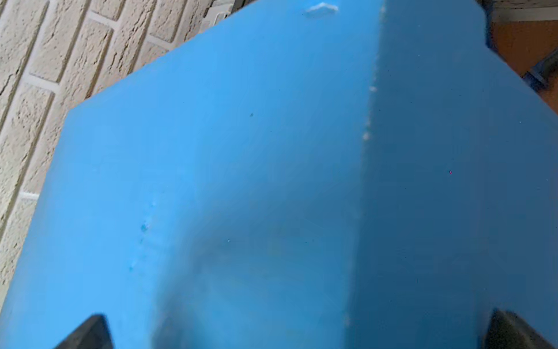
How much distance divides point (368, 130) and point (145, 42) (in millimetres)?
682

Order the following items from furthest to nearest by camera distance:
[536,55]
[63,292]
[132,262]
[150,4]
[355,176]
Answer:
[150,4] → [536,55] → [63,292] → [132,262] → [355,176]

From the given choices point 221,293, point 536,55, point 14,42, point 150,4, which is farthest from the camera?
point 150,4

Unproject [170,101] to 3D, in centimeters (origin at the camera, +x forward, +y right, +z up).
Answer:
(13.7, -3.8, 2.4)

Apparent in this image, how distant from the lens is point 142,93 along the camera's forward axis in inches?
6.30

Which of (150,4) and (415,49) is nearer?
(415,49)

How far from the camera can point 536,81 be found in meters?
0.360

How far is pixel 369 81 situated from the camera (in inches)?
2.89

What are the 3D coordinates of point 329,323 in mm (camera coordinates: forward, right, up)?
(70, 9, -23)

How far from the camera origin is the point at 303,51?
89 mm

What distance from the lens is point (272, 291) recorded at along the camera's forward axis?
0.265 feet

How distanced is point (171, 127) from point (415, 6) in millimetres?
86

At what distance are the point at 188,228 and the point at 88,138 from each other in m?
0.120

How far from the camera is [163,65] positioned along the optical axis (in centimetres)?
15.1

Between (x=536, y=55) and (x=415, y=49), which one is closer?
(x=415, y=49)

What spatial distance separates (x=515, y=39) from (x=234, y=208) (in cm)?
42.6

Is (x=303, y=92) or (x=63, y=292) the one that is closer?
(x=303, y=92)

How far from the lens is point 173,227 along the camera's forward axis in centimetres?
11.4

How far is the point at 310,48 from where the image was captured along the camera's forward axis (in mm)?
88

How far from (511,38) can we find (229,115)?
0.414 meters

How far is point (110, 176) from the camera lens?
0.162 metres

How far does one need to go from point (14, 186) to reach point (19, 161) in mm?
35

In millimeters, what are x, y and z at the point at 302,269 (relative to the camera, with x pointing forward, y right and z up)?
(76, 5, -16)
